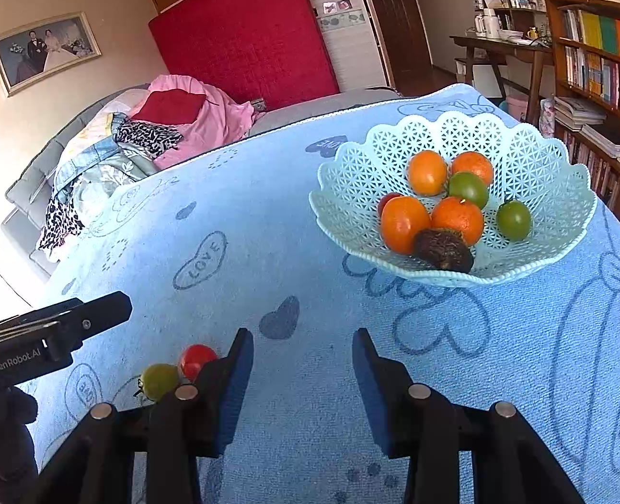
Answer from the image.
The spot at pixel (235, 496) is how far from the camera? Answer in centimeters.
12.4 cm.
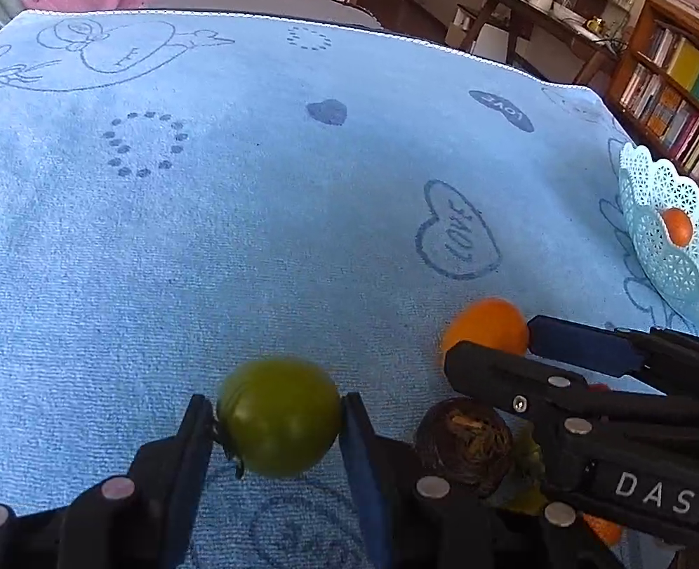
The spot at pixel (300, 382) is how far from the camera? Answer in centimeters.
11.2 cm.
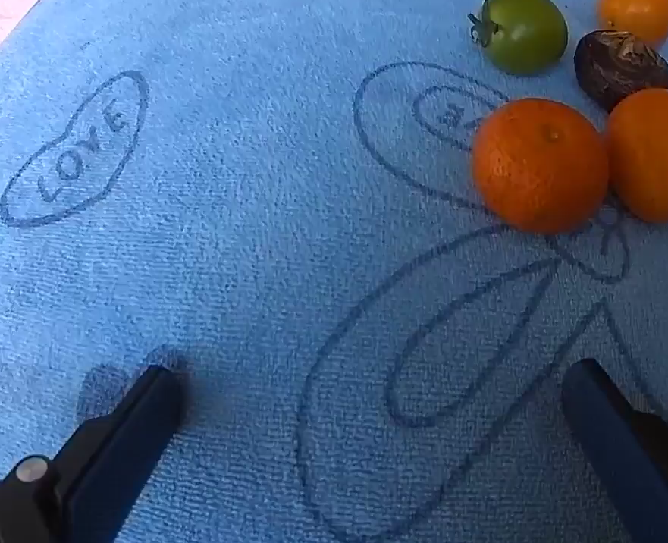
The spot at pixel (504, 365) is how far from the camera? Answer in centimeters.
11.0 cm.
